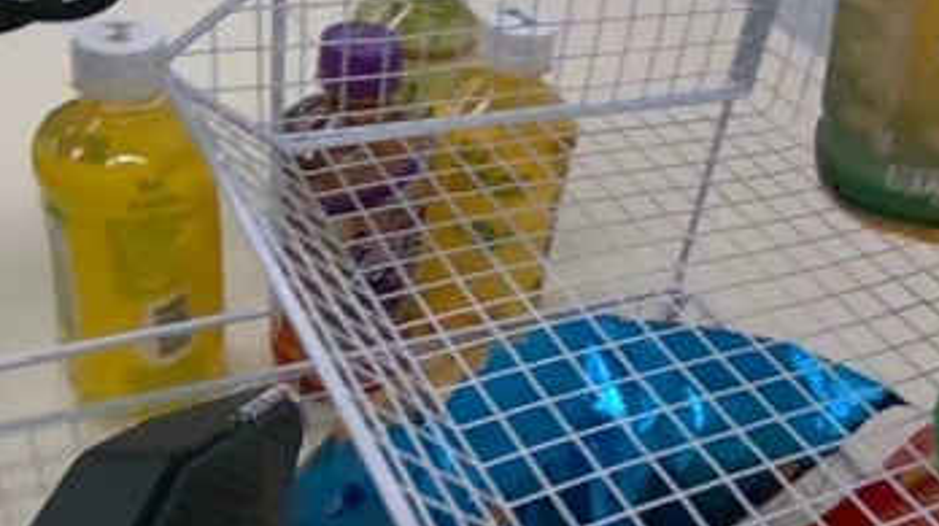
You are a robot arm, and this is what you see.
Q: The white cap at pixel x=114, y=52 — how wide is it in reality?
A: 2.7 cm
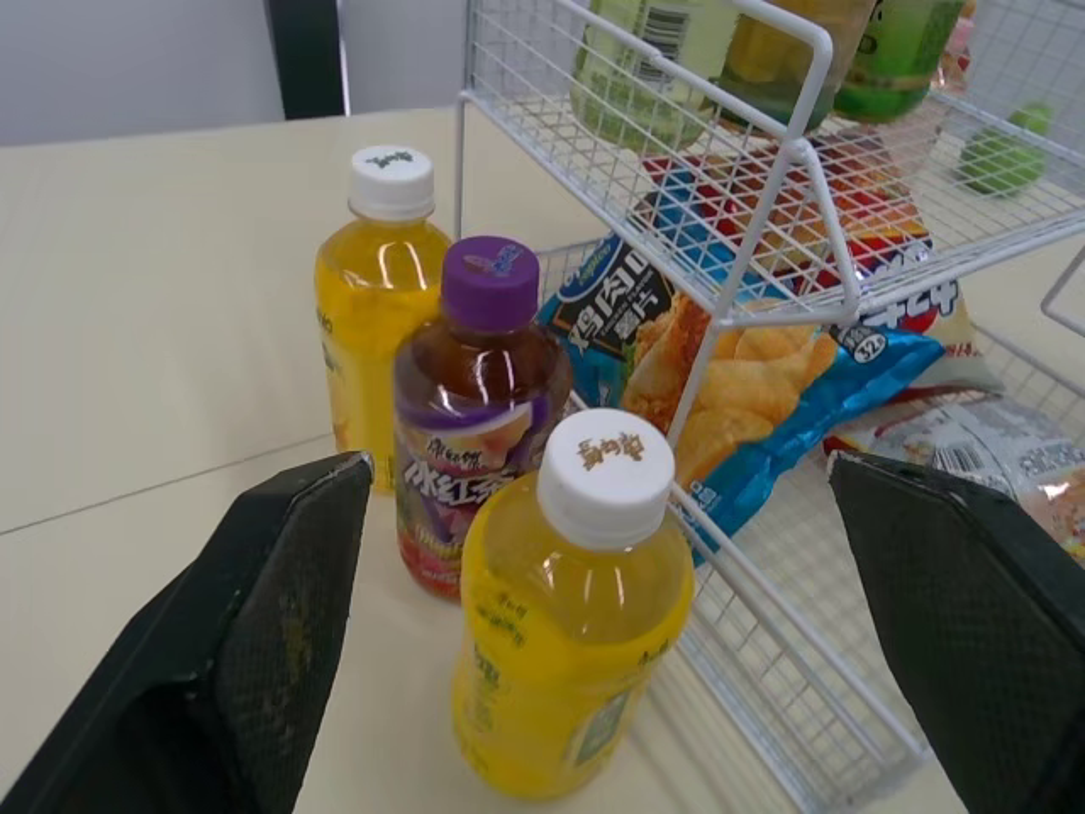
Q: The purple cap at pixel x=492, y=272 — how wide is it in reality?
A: 2.8 cm
